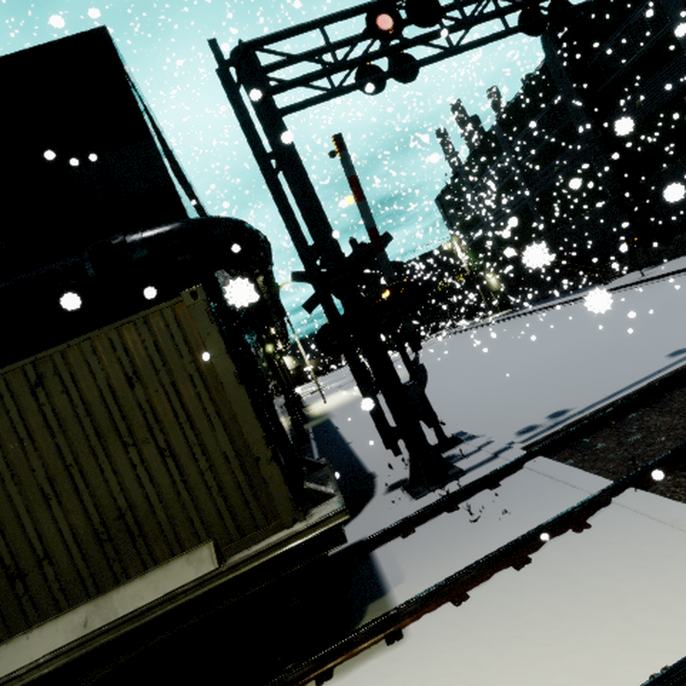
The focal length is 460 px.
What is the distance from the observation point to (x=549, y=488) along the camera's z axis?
617 centimetres

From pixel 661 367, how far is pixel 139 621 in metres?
10.6

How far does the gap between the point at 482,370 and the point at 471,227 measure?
31.8 meters

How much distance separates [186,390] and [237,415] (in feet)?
1.95

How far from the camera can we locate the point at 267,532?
470 cm

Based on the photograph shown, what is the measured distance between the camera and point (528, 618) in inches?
159

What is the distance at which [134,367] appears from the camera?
4.71m

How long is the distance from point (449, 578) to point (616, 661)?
6.08ft

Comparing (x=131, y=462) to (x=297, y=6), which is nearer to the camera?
(x=131, y=462)

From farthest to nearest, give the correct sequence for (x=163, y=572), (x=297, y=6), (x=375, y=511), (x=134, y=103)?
(x=297, y=6) → (x=134, y=103) → (x=375, y=511) → (x=163, y=572)

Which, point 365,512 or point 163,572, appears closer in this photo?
point 163,572

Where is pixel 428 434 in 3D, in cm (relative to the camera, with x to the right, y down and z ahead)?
(230, 243, 1207)

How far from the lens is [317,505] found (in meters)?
5.01

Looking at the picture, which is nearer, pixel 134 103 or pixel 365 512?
pixel 365 512

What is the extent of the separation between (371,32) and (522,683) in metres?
9.50

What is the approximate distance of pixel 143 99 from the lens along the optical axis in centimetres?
1077

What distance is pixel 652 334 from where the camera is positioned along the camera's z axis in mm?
12799

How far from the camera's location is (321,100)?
9.20m

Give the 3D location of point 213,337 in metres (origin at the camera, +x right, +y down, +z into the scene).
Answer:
(-1.32, -0.06, 4.75)

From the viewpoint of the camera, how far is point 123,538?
15.1 ft

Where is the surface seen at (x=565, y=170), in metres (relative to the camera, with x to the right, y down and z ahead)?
(15.71, -12.16, 31.48)

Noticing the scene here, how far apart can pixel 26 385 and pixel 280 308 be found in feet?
44.9

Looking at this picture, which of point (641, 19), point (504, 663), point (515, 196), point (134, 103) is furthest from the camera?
point (515, 196)
